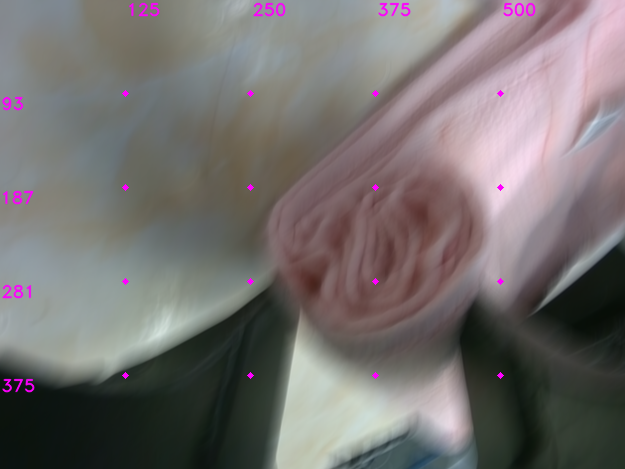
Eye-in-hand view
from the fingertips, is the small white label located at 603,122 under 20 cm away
yes
